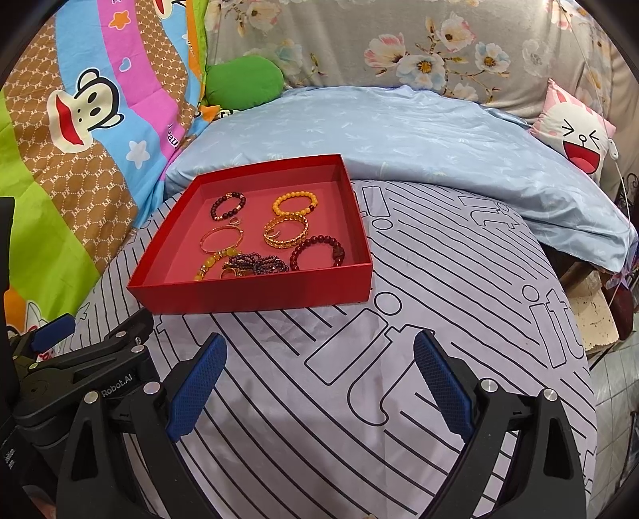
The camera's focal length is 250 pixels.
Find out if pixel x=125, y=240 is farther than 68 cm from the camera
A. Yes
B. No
B. No
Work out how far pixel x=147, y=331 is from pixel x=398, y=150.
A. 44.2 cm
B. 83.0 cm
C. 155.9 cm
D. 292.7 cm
A. 44.2 cm
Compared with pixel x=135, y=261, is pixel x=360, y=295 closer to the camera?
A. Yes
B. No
A. Yes
